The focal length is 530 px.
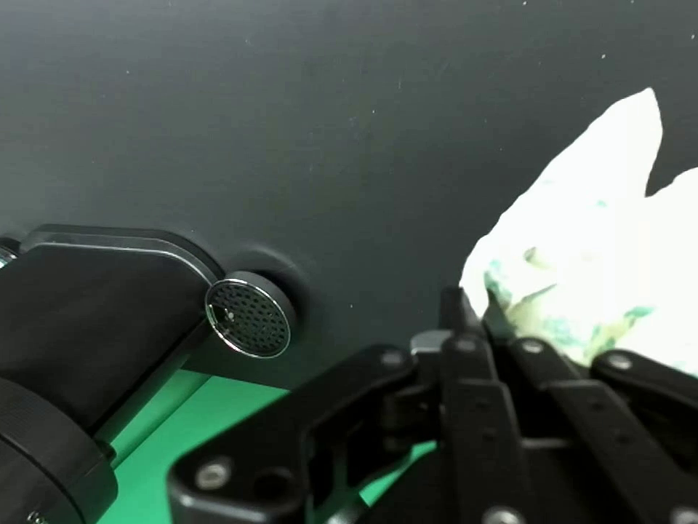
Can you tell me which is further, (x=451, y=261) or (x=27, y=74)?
(x=27, y=74)

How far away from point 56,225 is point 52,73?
17.7 cm

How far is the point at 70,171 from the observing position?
535 millimetres

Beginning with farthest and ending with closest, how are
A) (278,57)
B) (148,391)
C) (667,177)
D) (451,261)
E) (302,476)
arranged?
(148,391) → (451,261) → (278,57) → (667,177) → (302,476)

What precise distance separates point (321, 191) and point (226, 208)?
0.101 metres

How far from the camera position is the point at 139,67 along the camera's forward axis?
0.438 m

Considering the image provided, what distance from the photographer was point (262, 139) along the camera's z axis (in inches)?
16.96

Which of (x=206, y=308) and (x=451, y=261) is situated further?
(x=206, y=308)

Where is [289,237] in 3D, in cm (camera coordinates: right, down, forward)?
(-5.3, -2.2, 47.5)

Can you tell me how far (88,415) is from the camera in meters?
0.401

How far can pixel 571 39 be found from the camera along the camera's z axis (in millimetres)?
313

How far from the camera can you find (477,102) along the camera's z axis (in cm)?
35.2

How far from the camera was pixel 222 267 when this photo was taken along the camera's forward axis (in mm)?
526

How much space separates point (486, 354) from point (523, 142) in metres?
0.269

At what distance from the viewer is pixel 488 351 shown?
124 mm

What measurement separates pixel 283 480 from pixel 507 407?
0.041 metres

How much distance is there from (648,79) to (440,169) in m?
0.141

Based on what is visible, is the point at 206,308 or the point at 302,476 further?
the point at 206,308

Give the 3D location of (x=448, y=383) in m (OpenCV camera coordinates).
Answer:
(0.020, 0.024, 0.104)

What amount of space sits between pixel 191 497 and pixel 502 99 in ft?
1.066

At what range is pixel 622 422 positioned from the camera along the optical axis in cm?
9.1

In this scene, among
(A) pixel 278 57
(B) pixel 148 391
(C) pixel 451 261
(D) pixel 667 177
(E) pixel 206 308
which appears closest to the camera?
(D) pixel 667 177

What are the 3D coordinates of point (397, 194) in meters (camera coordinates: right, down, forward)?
(0.038, -0.052, 0.412)
